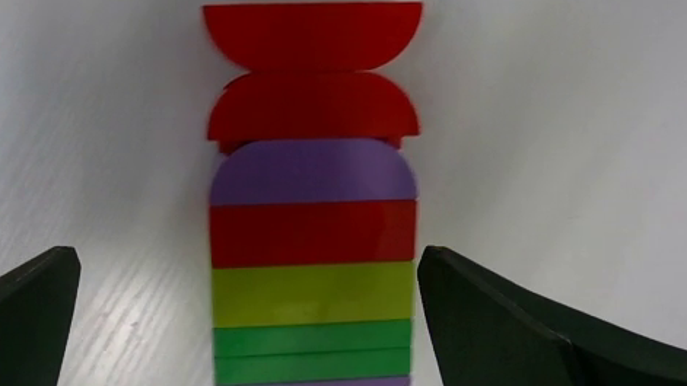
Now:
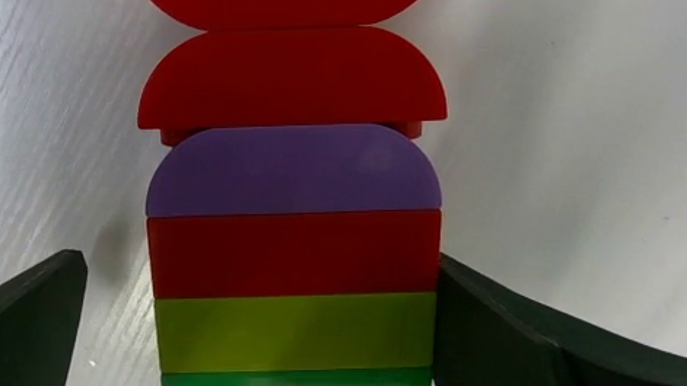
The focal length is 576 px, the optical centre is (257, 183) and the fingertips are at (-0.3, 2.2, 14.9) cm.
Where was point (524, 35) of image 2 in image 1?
[468, 82]
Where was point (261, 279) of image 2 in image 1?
[290, 252]
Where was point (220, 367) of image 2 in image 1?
[257, 322]
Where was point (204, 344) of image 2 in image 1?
[246, 304]
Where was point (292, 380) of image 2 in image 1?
[310, 332]
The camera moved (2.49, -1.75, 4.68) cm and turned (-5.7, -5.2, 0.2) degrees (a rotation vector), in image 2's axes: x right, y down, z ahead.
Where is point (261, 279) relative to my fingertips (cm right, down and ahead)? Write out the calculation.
Match in image 1: (290, 252)
Lens distortion: small
Corrected for the turn = (290, 252) rotated by (5.7, 5.2, -0.2) degrees = (343, 194)
Parallax in y = 194 - 279 = -85 px
Pixels from centre = 194 - 183 = 11 px
Depth = (focal length * move down - pixels from centre * move ahead) / parallax = (576 * (-1.75) - 11 * 4.68) / (-85) = (-1008 - 51.48) / (-85) = -1059.48 / (-85) = 12.5 cm
Right of the camera = (x - centre x) * depth / focal length = (261 - 257) * 12.5 / 576 = 0.1 cm
Down from the camera = (y - centre y) * depth / focal length = (279 - 183) * 12.5 / 576 = 2.1 cm
From the fingertips = (right, down, depth) - fingertips = (0.1, 2.1, 12.5) - (-0.3, 2.2, 14.9) = (0.4, -0.1, -2.4) cm
Would closing now pinch that exact spot? no
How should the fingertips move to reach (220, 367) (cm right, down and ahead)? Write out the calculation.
Match in image 1: (257, 322)
Lens distortion: small
Corrected for the turn = (257, 322) rotated by (5.7, 5.2, -0.2) degrees = (309, 263)
Parallax in y = 263 - 367 = -104 px
Pixels from centre = 263 - 183 = 80 px
Depth = (focal length * move down - pixels from centre * move ahead) / parallax = (576 * (-1.75) - 80 * 4.68) / (-104) = (-1008 - 374.4) / (-104) = -1382.4 / (-104) = 13.3 cm
Right of the camera = (x - centre x) * depth / focal length = (220 - 257) * 13.3 / 576 = -0.9 cm
Down from the camera = (y - centre y) * depth / focal length = (367 - 183) * 13.3 / 576 = 4.2 cm
From the fingertips = (right, down, depth) - fingertips = (-0.9, 4.2, 13.3) - (-0.3, 2.2, 14.9) = (-0.6, 2.0, -1.6) cm
Would closing now pinch that exact spot? maybe
